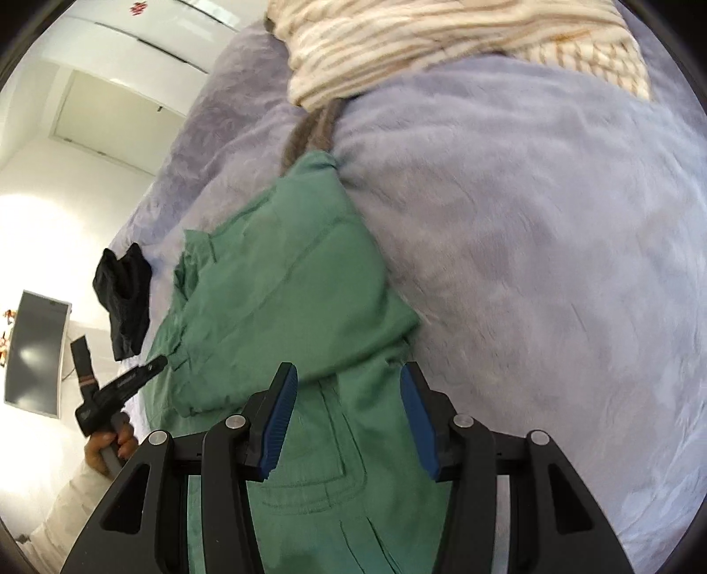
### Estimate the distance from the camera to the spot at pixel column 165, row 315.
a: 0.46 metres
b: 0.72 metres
a

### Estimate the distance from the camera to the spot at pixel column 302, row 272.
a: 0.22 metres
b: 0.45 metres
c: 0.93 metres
a

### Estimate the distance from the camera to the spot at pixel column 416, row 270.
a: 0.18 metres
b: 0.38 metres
a

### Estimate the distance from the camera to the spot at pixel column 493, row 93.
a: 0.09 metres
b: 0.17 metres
b

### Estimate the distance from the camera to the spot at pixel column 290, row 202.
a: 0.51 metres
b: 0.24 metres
b

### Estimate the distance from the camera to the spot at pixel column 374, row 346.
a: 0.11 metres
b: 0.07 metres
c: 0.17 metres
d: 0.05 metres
c

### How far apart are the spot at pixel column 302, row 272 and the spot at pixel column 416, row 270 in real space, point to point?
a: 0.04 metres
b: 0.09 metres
b

